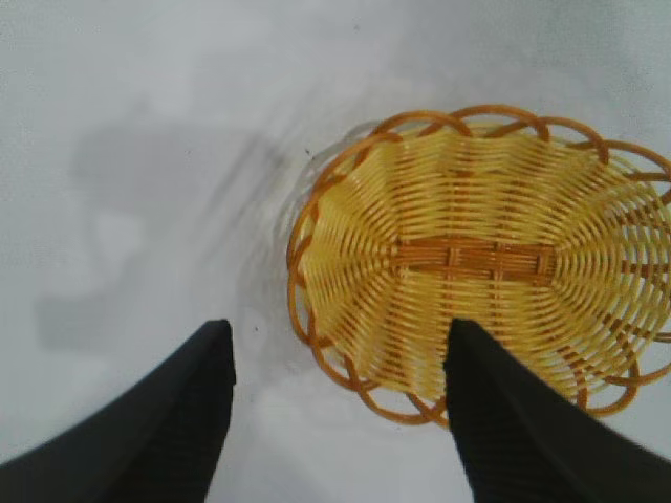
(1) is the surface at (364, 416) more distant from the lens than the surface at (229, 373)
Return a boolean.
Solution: true
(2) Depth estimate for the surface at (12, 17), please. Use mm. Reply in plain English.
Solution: It's 227 millimetres away.
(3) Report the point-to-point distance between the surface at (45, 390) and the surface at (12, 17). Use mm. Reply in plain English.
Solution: roughly 161 millimetres
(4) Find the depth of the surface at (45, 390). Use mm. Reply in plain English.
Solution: The surface at (45, 390) sits about 245 millimetres away.
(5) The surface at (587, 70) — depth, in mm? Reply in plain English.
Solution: Approximately 262 millimetres.
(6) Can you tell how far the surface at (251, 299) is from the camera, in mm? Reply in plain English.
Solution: 253 millimetres or so.
